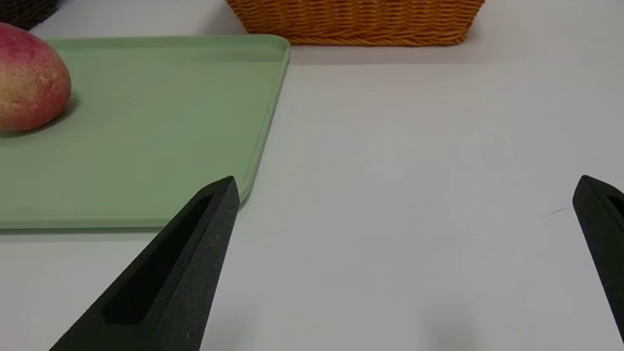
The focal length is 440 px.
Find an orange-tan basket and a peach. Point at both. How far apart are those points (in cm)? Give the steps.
Orange-tan basket: at (322, 3), depth ≈ 40.8 cm
Peach: at (5, 69), depth ≈ 30.0 cm
Difference across the image ≈ 22.8 cm
Depth difference = 40.8 − 30.0 = 10.8 cm
Straight-line distance = √(difference across the image² + depth difference²) = √(22.8² + 10.8²) = 25.2 cm
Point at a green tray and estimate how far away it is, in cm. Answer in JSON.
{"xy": [159, 132], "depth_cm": 33.2}
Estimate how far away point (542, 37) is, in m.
0.46
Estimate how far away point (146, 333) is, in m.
0.07
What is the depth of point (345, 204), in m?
0.27
